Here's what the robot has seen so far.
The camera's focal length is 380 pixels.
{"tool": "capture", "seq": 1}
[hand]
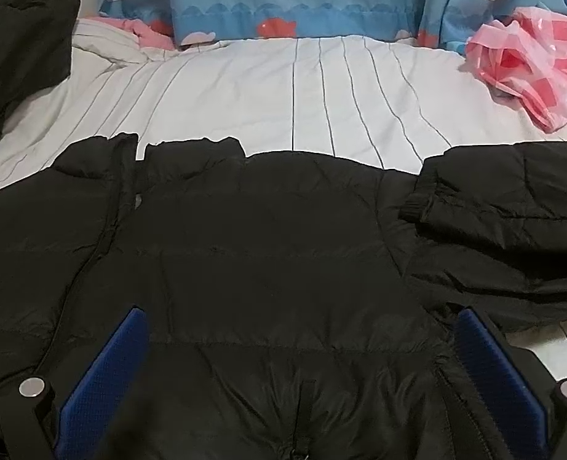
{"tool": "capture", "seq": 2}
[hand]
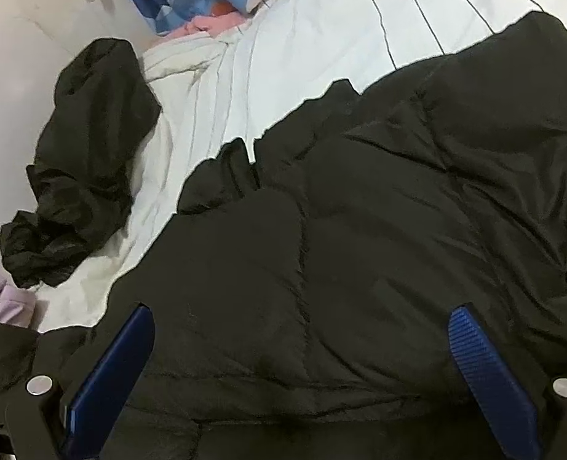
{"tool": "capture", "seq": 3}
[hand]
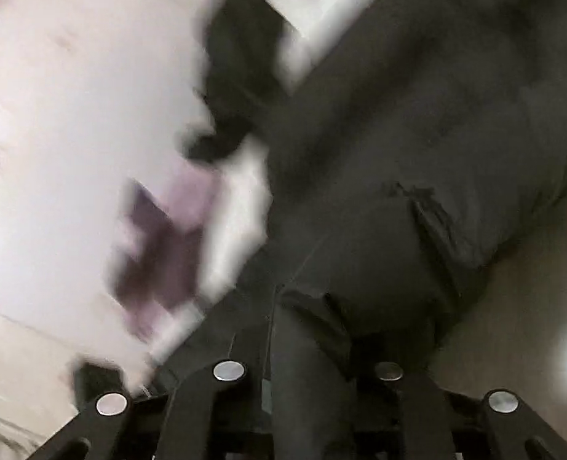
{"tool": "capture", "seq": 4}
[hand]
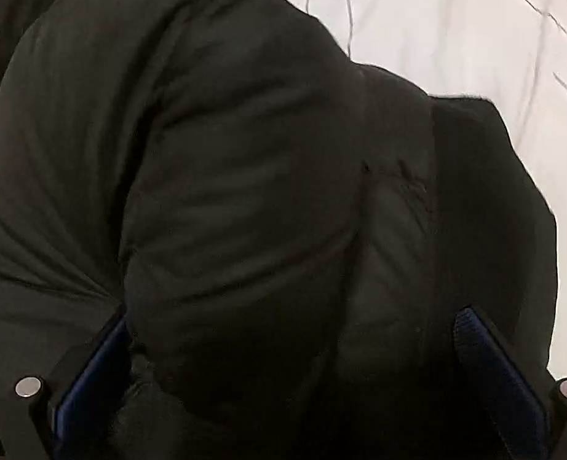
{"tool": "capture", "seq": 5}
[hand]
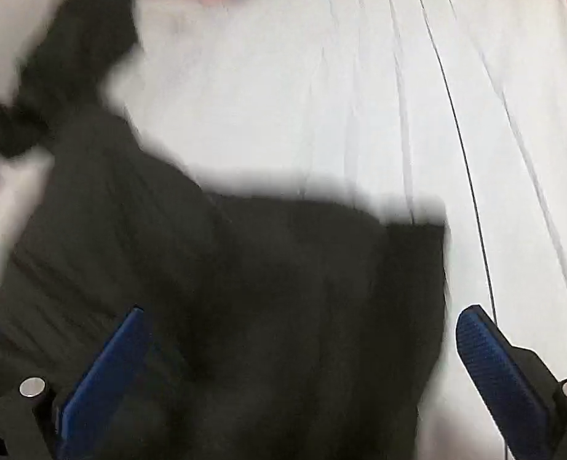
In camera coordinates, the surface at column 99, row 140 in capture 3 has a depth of 113.6 cm.
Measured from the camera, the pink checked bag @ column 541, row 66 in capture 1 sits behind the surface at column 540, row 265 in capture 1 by 31.8 cm.
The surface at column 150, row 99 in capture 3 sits 122.9 cm from the camera.
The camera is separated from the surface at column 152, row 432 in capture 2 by 25.3 cm.
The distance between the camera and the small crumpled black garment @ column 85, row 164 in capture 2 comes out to 63.7 cm.
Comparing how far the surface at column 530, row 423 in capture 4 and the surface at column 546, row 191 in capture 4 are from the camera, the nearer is the surface at column 530, row 423 in capture 4.
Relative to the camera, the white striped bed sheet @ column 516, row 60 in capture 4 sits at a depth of 26.5 cm.
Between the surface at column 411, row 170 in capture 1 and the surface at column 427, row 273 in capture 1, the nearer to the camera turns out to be the surface at column 427, row 273 in capture 1.
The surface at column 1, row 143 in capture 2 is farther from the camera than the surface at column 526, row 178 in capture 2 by 70.4 cm.
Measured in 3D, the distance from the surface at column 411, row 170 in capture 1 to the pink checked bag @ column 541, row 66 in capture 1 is 43.4 cm.
